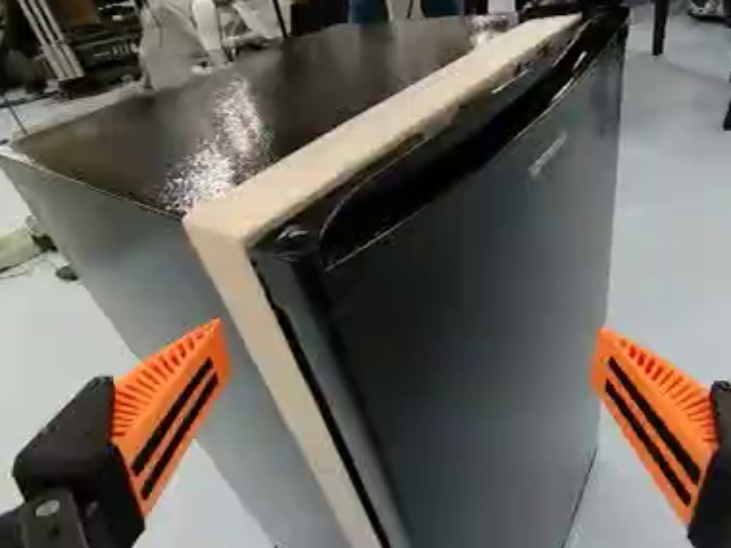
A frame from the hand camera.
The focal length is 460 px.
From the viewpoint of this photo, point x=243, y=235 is 20.3 centimeters away.
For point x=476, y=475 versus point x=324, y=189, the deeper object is point x=476, y=475.
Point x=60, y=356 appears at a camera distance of 155.0 centimeters.
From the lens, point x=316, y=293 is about 19.5 centimeters away.
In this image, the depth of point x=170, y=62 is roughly 292.3 centimeters.
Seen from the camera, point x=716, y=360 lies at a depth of 94.0 centimeters.
